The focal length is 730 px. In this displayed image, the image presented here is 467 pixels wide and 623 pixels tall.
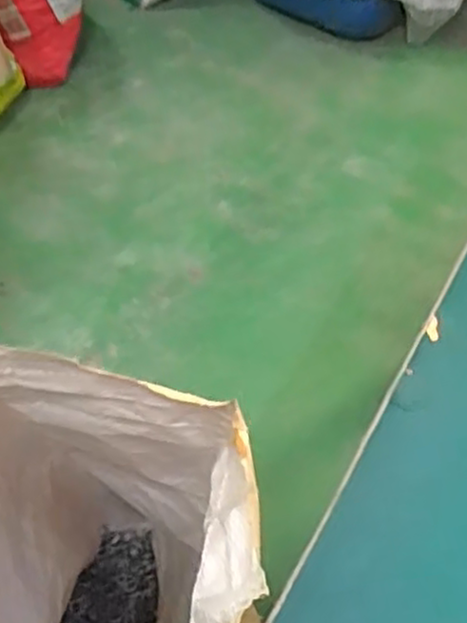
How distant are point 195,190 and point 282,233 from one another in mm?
206

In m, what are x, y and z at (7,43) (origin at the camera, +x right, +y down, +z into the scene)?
(-0.537, -0.625, 1.749)

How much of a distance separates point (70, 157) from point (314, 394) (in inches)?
30.90

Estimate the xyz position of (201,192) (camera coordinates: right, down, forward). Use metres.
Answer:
(-0.075, -0.244, 1.588)

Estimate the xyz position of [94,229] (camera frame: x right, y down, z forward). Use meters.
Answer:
(-0.288, -0.165, 1.507)

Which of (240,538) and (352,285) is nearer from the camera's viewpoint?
(240,538)

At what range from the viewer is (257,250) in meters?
1.570

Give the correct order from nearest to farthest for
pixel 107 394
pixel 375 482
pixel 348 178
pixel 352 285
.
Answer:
1. pixel 375 482
2. pixel 107 394
3. pixel 352 285
4. pixel 348 178

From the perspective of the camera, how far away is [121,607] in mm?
970

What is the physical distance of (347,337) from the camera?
146.3 cm

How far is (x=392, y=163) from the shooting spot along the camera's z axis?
5.886 feet

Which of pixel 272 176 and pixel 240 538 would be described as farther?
pixel 272 176

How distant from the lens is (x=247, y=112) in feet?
5.857

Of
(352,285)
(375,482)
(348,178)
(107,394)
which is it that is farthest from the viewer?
(348,178)

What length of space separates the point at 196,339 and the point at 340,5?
985 millimetres

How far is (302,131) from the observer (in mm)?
1801

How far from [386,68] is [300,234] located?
0.565 m

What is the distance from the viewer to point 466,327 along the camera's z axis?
0.541m

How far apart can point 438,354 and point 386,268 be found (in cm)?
114.1

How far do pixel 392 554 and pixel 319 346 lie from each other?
0.999 metres

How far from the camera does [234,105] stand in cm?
178.0

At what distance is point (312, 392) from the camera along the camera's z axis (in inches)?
53.38
